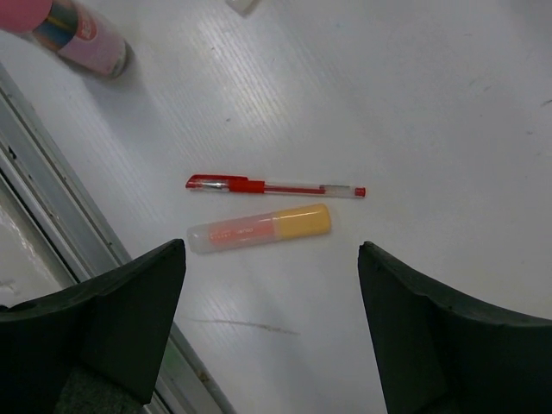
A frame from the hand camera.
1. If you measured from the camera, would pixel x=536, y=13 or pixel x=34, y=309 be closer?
Pixel x=34, y=309
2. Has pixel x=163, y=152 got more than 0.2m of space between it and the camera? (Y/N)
Y
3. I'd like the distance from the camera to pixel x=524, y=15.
Approx. 0.274m
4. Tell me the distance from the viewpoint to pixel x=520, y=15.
Approx. 0.274m
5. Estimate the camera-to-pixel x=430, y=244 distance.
Approx. 0.288m
